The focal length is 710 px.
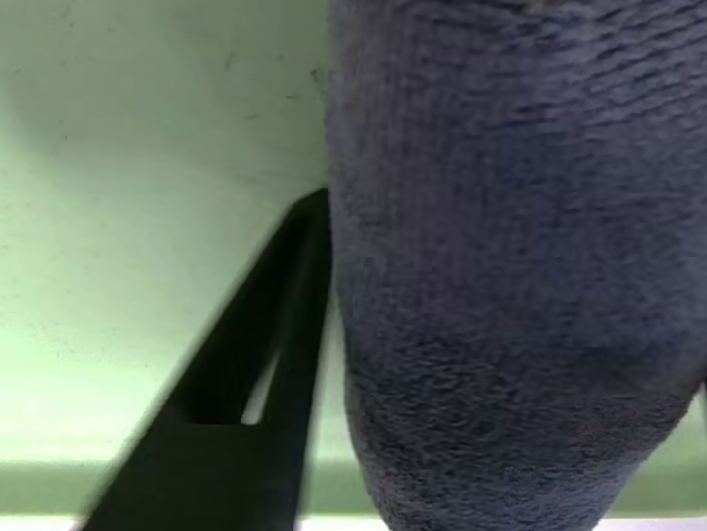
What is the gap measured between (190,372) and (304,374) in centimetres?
1.5

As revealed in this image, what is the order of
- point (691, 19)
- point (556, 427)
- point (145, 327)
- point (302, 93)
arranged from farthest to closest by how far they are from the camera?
point (145, 327)
point (302, 93)
point (556, 427)
point (691, 19)

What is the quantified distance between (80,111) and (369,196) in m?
0.065

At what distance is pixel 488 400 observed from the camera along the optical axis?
8.9 cm

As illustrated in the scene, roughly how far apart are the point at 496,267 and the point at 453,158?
0.014 m

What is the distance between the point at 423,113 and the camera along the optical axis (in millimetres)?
65

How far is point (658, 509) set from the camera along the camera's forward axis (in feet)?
0.566

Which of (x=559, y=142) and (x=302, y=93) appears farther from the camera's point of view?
(x=302, y=93)

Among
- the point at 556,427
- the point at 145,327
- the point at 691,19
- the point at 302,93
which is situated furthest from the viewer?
the point at 145,327

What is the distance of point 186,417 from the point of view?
88mm

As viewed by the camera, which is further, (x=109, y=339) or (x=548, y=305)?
(x=109, y=339)

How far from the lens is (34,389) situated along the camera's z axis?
0.574 feet

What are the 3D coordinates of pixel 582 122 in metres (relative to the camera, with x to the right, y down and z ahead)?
(0.020, -0.013, 0.060)

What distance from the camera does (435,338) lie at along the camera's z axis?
0.085 metres

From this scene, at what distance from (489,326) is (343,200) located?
0.073 feet

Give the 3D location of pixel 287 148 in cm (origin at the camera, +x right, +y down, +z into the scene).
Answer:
(-1.1, -2.0, 11.9)

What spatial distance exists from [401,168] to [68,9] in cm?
6.5

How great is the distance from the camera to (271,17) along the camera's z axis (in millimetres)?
104

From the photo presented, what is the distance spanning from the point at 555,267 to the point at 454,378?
23 mm

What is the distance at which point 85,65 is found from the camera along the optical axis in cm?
11.3

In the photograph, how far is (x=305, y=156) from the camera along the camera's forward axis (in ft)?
0.394

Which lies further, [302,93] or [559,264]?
[302,93]

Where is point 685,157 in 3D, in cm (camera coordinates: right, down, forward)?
(3.1, -1.0, 6.3)
